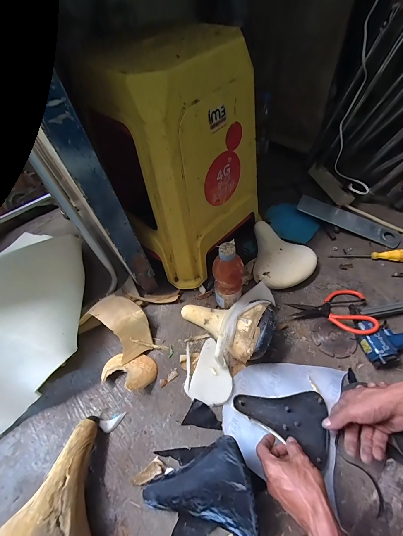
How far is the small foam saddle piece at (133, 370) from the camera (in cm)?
54.9
